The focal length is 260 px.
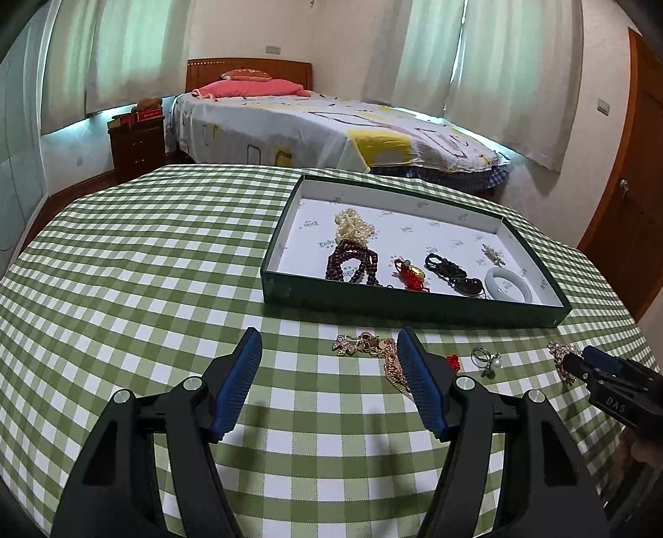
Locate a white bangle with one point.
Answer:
[509, 284]

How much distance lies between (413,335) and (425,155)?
29.47 inches

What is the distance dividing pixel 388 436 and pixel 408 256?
0.645 ft

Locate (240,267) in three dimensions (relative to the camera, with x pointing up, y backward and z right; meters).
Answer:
(0.001, -0.233, -0.085)

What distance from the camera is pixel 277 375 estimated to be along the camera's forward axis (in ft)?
0.519

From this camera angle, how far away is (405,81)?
60.32 inches

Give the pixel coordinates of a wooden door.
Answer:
[638,164]

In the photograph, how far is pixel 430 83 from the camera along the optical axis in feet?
4.624

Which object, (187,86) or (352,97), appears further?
(352,97)

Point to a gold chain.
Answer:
[379,350]

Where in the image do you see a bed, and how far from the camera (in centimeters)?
(330,131), 52.9 centimeters

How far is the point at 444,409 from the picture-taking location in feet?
0.217

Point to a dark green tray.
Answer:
(414, 305)

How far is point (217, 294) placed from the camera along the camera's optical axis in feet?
0.670

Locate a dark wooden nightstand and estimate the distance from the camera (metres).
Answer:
(136, 143), 1.355 metres

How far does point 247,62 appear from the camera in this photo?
179.0 cm

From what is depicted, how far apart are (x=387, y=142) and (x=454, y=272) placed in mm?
442

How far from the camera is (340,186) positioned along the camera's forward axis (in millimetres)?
349

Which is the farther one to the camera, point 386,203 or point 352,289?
point 386,203

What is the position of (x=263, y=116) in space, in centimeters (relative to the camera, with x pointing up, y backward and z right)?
(48.1, -69.7, -21.3)

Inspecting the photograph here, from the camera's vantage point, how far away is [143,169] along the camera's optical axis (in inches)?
59.58

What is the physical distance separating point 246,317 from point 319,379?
7.4 cm
